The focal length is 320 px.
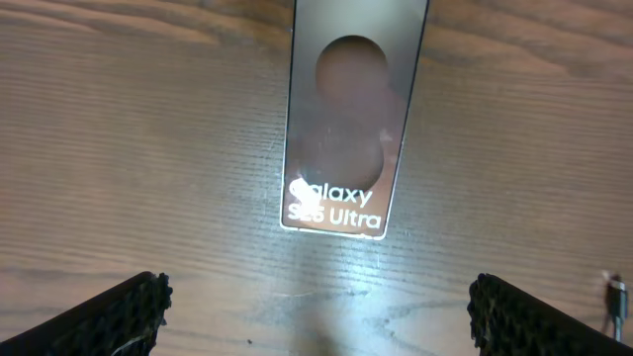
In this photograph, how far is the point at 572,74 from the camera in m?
0.200

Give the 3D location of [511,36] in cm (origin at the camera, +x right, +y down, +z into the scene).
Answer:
(11.7, -8.6, 19.3)

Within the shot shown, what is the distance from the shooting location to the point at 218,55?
20.3 centimetres

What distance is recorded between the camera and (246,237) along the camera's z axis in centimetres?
25.0

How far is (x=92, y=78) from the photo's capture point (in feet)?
0.689

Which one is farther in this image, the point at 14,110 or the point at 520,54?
the point at 14,110

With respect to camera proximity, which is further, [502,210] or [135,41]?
[502,210]

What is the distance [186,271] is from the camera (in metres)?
0.263

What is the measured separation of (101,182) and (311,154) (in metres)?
0.159

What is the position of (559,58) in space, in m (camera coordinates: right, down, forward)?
(0.149, -0.074, 0.197)

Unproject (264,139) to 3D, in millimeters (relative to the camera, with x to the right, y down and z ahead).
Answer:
(-38, -26, 221)

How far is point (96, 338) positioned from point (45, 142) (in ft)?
0.730

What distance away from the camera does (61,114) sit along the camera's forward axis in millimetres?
219

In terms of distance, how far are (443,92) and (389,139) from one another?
46 millimetres

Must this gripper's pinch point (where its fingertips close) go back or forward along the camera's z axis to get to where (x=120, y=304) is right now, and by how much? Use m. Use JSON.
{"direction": "back", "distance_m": 0.017}

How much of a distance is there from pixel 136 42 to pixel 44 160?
4.61 inches

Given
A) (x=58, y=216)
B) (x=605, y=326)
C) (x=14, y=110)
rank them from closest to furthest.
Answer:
1. (x=14, y=110)
2. (x=58, y=216)
3. (x=605, y=326)

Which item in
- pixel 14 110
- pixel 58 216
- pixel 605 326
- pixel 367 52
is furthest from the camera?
pixel 605 326

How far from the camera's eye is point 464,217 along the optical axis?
23.8cm

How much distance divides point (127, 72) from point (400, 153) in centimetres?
18.7

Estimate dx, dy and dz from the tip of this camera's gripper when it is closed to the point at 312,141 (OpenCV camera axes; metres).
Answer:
(-0.004, -0.058, 0.119)

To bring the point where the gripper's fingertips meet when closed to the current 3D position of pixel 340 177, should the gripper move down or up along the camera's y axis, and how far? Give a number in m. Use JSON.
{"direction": "up", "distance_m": 0.034}

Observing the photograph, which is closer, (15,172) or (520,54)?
(520,54)

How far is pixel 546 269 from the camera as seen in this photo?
0.826 feet

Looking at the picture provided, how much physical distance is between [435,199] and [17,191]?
314 millimetres

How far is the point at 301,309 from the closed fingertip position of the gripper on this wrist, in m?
0.195

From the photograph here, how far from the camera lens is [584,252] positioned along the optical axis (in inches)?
9.65
